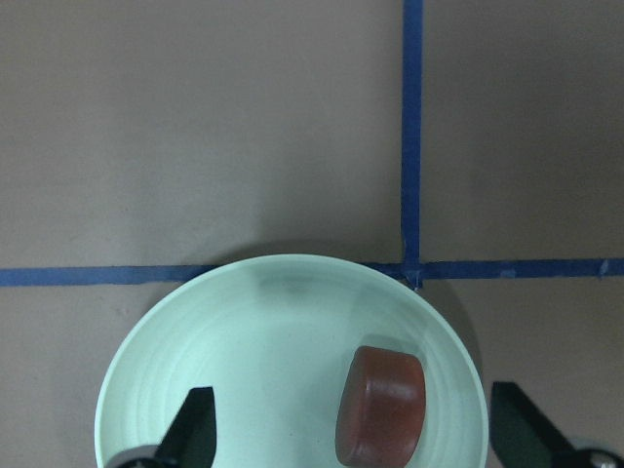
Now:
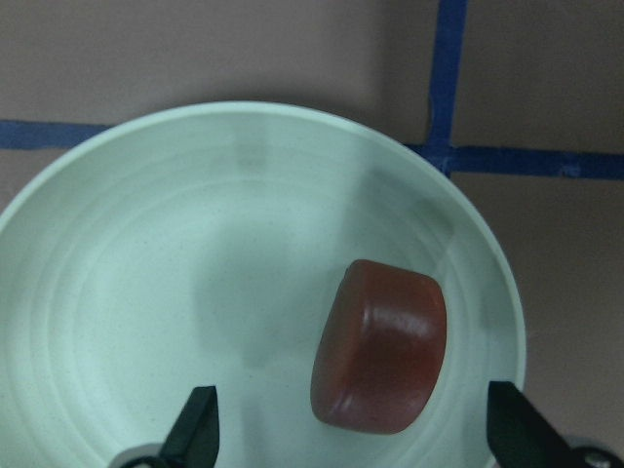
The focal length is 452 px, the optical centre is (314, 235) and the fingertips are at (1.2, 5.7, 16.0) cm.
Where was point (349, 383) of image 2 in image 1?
[360, 436]
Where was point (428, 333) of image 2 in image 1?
[411, 397]
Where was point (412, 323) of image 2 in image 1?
[400, 390]
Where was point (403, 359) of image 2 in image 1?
[395, 416]
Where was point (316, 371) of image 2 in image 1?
[338, 428]
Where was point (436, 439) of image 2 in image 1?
out of view
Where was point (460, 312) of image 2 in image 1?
[440, 379]
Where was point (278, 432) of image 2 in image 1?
out of view
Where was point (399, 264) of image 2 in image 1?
[391, 347]
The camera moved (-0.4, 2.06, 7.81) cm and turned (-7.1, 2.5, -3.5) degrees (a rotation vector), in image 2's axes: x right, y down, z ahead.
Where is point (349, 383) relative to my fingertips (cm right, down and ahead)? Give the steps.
In image 1: (360, 436)
Lens distortion: small
Corrected for the turn = (360, 436) rotated by (7.1, -2.5, 3.5) degrees = (328, 373)
Shift in x = 328 - 349 = -21 px
Pixels from centre = 328 - 314 = 14 px
Depth = (focal length · move right - pixels from centre · move ahead) / shift = (452 · (-0.4) - 14 · 7.81) / (-21) = (-180.8 - 109.34) / (-21) = -290.14 / (-21) = 13.8 cm
Right of the camera = (x - centre x) · depth / focal length = (349 - 314) · 13.8 / 452 = 1.1 cm
Down from the camera = (y - centre y) · depth / focal length = (383 - 235) · 13.8 / 452 = 4.5 cm
From the fingertips = (right, down, depth) - fingertips = (1.1, 4.5, 13.8) - (1.2, 5.7, 16.0) = (-0.1, -1.2, -2.2) cm
Between the fingers? maybe
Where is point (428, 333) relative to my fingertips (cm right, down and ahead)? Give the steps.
In image 1: (411, 397)
Lens distortion: small
Corrected for the turn = (411, 397) rotated by (7.1, -2.5, 3.5) degrees = (380, 340)
Shift in x = 380 - 428 = -48 px
Pixels from centre = 380 - 314 = 66 px
Depth = (focal length · move right - pixels from centre · move ahead) / shift = (452 · (-0.4) - 66 · 7.81) / (-48) = (-180.8 - 515.46) / (-48) = -696.26 / (-48) = 14.5 cm
Right of the camera = (x - centre x) · depth / focal length = (428 - 314) · 14.5 / 452 = 3.7 cm
Down from the camera = (y - centre y) · depth / focal length = (333 - 235) · 14.5 / 452 = 3.1 cm
From the fingertips = (right, down, depth) - fingertips = (3.7, 3.1, 14.5) - (1.2, 5.7, 16.0) = (2.5, -2.6, -1.5) cm
Between the fingers? no
